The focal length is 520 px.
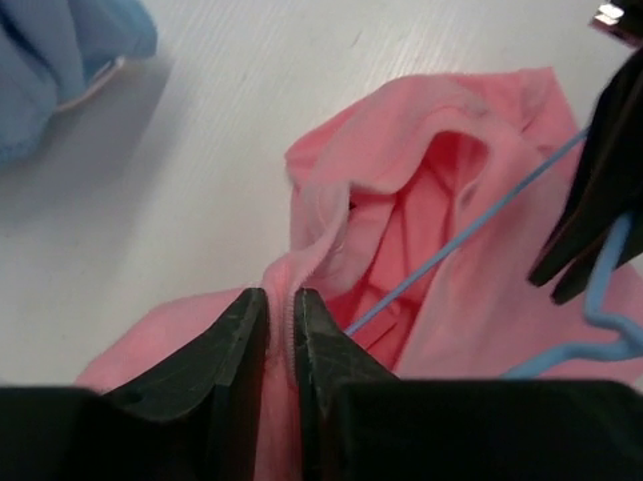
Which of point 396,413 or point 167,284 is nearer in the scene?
point 396,413

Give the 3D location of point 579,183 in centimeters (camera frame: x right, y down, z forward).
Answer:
(9.0, -2.0, 18.5)

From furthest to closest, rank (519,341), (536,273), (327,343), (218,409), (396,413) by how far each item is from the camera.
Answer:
(519,341), (536,273), (327,343), (218,409), (396,413)

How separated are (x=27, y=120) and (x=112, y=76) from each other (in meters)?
0.11

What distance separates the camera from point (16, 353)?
348 millimetres

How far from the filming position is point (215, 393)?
0.08m

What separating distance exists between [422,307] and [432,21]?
0.20 m

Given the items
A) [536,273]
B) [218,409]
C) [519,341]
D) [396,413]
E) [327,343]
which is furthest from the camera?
[519,341]

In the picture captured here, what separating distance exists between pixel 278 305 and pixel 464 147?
20.4cm

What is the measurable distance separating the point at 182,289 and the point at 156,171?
84 mm

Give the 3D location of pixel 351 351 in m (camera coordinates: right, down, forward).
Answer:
(0.005, 0.021, 0.097)

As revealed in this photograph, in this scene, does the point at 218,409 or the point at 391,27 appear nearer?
the point at 218,409

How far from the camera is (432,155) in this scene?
309 mm

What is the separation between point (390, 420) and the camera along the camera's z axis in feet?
0.11

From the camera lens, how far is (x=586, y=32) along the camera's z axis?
34.9 centimetres

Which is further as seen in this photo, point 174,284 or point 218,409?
point 174,284

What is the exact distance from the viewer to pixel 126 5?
0.974ft

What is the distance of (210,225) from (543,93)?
23.3cm

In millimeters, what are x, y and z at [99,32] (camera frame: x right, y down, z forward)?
(-121, -113, 276)

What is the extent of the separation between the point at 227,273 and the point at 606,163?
0.24 meters

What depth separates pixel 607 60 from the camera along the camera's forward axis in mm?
347

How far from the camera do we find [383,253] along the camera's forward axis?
300mm

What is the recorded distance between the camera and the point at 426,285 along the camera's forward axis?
11.58 inches
